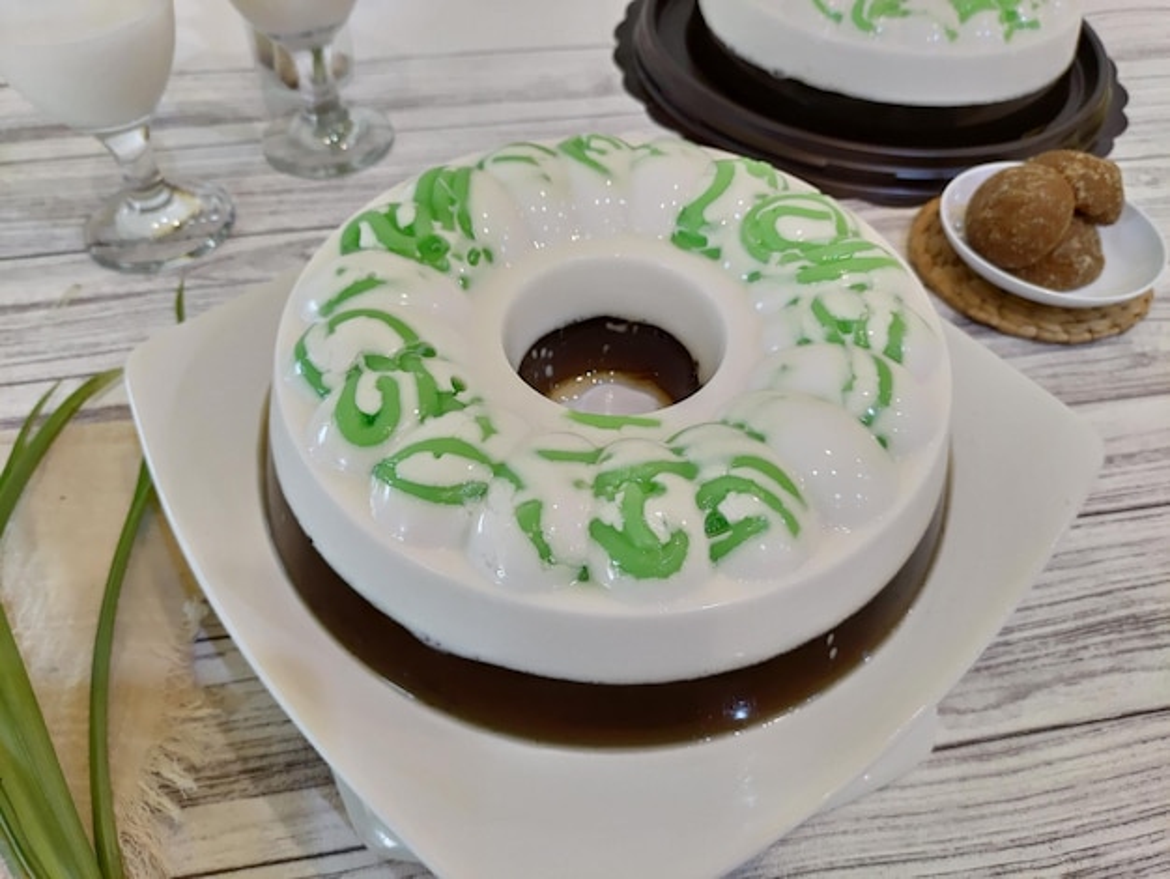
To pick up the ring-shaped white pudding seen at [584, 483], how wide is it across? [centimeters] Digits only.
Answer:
21.0
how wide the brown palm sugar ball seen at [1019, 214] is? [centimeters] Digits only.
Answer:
4.7
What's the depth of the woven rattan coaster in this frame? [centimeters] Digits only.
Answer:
70.2
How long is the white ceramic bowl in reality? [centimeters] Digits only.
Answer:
9.7
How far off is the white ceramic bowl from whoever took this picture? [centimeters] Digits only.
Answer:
72.7
